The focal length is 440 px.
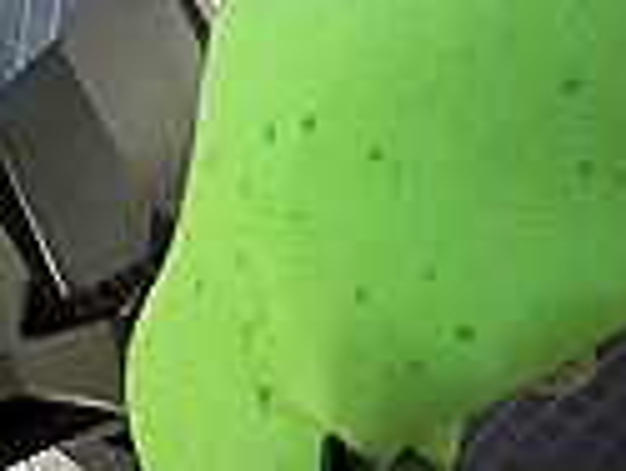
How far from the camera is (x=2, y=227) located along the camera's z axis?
1.461ft

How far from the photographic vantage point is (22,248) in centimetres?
45.3

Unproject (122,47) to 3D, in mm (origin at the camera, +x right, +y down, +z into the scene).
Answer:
(-157, -155, 352)

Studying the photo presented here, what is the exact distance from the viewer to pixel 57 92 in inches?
16.23

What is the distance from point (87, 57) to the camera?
1.203 ft

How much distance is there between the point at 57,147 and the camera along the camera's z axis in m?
0.432

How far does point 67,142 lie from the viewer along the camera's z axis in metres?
0.426

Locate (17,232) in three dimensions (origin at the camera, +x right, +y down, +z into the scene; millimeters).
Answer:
(-320, -3, 452)

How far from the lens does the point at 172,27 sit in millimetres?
331

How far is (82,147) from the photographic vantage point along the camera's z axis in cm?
42.3
